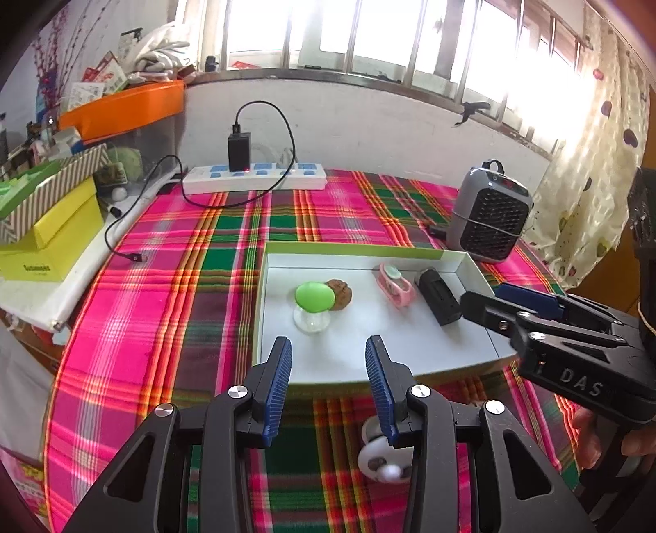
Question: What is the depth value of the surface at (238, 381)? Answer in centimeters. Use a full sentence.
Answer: Measured from the camera, the surface at (238, 381) is 17.5 cm away.

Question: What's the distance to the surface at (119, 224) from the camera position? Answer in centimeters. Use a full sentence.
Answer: Relative to the camera, the surface at (119, 224) sits at a depth of 29.8 cm.

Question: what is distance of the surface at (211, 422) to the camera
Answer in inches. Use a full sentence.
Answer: The range from the camera to the surface at (211, 422) is 2.4 in.

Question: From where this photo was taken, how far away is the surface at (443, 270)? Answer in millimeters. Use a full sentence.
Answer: Relative to the camera, the surface at (443, 270) sits at a depth of 294 mm.

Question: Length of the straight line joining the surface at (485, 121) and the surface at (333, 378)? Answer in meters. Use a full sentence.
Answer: The actual distance between the surface at (485, 121) and the surface at (333, 378) is close to 0.678 m.

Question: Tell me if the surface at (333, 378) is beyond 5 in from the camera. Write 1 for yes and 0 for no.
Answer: 1

